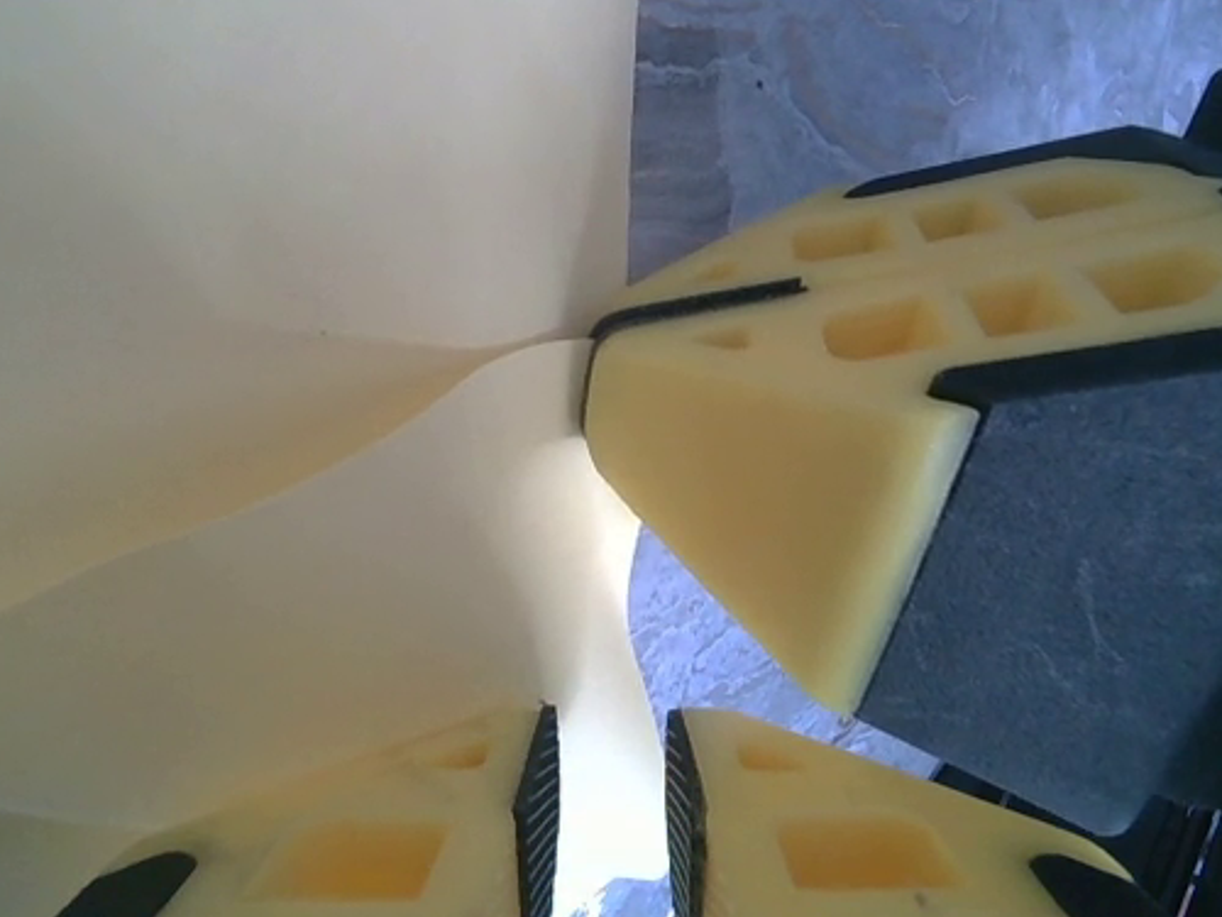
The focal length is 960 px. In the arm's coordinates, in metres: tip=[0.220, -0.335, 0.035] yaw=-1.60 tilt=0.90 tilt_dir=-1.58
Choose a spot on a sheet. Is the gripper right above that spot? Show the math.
Sheet: at (221, 179)
Spot straight below the gripper: (462, 671)
Gap right in the picture ≈ -0.019 m
Gap up in the picture ≈ 0.056 m
Picture right, in the arm's axes = (cos(yaw), sin(yaw)) = (cos(-1.60), sin(-1.60)) = (-0.029, -1.000)
Picture up, in the arm's axes = (-sin(yaw), cos(yaw)) = (1.000, -0.029)
Move = gap right × picture right + gap up × picture up = -0.019 × (-0.029, -1.000) + 0.056 × (1.000, -0.029) = (0.057, 0.017) m
Target = tip + move = (0.220, -0.335) + (0.057, 0.017) = (0.277, -0.318) m
Length of the move = √(0.057² + 0.017²) = 0.059 m
Lined up (within 0.02 m)? 0.059 ≥ 0.02, so no
